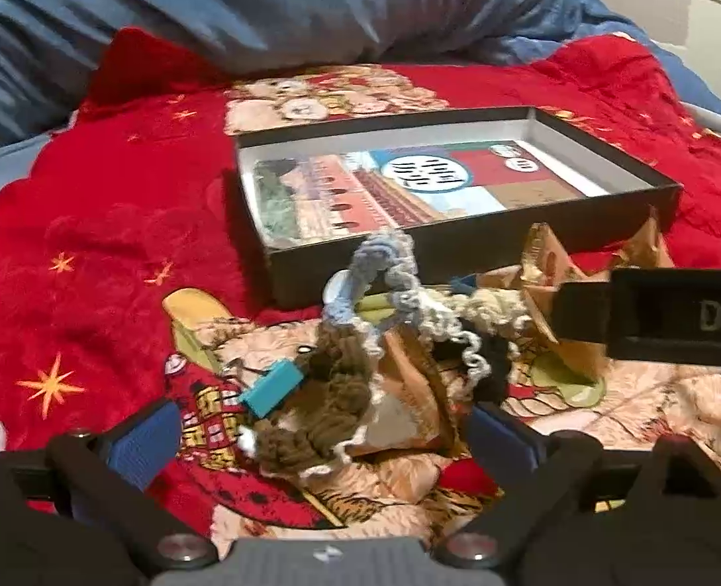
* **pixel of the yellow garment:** Not in the image
* **distance camera to point 417,390:** 192 millimetres
* **can see the teal clip:** Yes
* **blue-grey scrunchie pixel:** 388,262
* **brown scrunchie (x, y):** 328,414
* **shallow black box pixel:** 474,255
